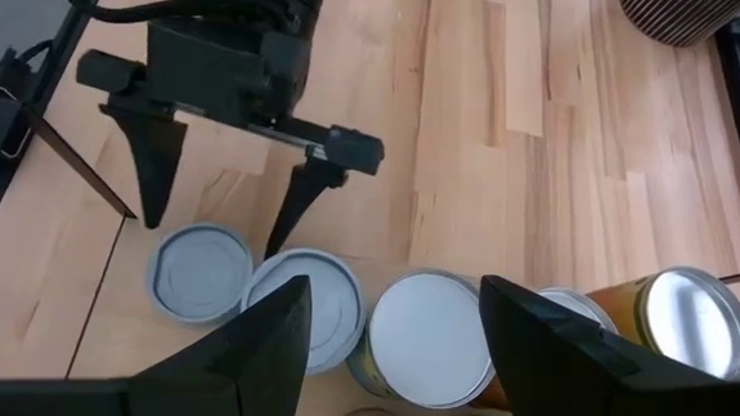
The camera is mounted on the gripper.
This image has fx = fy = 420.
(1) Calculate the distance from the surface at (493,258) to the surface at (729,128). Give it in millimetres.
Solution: 369 mm
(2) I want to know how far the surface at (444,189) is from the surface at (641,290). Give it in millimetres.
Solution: 193 mm
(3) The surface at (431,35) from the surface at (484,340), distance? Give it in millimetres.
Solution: 371 mm
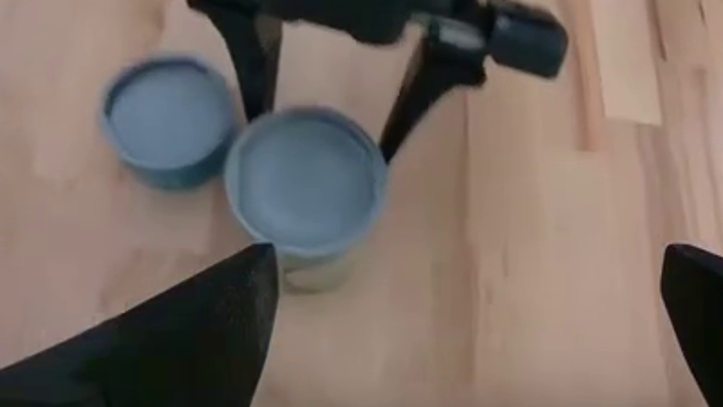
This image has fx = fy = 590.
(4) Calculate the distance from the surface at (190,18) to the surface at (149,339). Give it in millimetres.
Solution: 320 mm
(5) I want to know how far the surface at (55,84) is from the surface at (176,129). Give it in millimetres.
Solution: 85 mm
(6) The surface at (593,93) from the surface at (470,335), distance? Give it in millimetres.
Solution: 181 mm
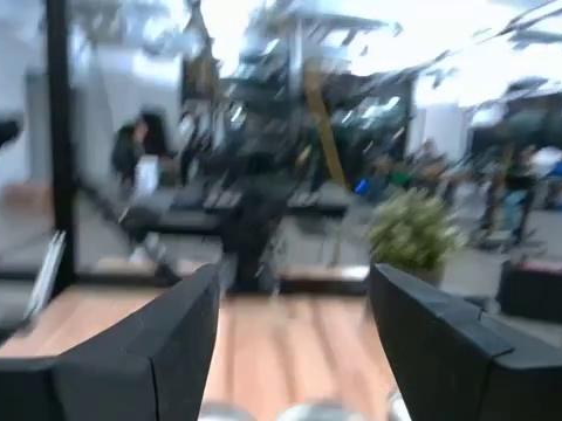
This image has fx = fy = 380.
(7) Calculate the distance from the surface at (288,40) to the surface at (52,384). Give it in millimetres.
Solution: 4358 mm
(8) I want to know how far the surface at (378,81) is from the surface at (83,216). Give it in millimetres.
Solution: 4213 mm
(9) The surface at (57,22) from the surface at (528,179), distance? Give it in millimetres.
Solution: 4665 mm
